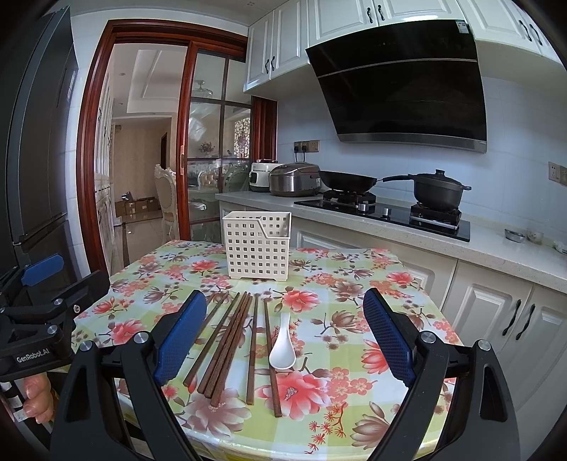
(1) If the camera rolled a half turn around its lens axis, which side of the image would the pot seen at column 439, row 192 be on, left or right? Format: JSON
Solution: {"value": "left"}
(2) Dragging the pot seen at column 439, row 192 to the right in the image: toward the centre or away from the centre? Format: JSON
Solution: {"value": "away from the centre"}
